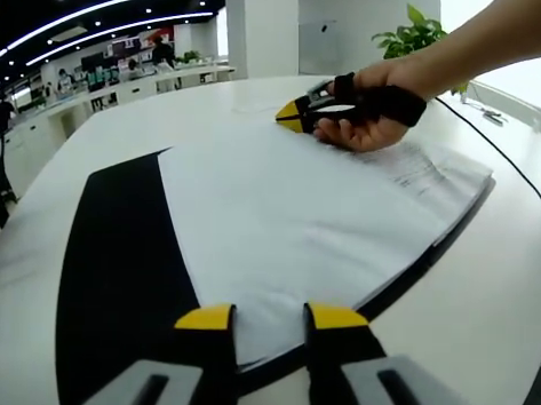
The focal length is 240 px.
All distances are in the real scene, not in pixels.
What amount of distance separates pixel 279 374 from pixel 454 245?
0.544 feet

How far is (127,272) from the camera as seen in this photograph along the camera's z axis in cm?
14.4

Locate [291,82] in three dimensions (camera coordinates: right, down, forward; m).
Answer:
(0.080, -0.460, 0.846)

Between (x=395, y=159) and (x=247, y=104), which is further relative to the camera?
(x=247, y=104)

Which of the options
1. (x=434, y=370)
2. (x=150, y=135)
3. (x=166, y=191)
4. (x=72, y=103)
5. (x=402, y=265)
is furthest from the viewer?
(x=72, y=103)

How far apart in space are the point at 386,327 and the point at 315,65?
3758mm

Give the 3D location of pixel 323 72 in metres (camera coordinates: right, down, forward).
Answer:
(0.769, -1.889, 3.090)

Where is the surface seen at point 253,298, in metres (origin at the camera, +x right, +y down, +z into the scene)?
(-0.010, 0.054, 0.129)

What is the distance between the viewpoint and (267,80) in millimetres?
927

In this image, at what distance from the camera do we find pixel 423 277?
5.32 inches

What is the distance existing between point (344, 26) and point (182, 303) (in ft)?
11.36

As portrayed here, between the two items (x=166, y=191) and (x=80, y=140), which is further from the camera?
(x=80, y=140)

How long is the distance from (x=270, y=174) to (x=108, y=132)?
0.46 metres

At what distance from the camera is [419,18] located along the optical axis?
1.978ft

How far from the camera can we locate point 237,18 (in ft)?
7.45

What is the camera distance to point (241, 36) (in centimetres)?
233.6

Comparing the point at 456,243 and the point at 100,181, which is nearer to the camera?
the point at 456,243

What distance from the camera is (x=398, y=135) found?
229 millimetres

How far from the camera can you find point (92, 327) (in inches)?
4.13

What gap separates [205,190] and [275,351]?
16.2 cm

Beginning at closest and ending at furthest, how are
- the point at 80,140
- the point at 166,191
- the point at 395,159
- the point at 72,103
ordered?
1. the point at 166,191
2. the point at 395,159
3. the point at 80,140
4. the point at 72,103

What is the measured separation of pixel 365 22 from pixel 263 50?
4.419 ft

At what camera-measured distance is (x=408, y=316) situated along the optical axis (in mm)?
114
